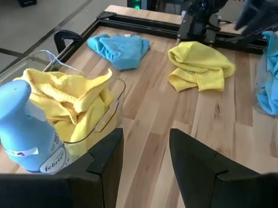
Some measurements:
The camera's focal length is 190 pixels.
How far must I push the gripper forward so the fingertips line up with the spray bottle seen at (17, 130)? -> 0.069 meters along the approach axis.
Does the spray bottle seen at (17, 130) appear on the left or right relative to the tool tip? -> Should be left.
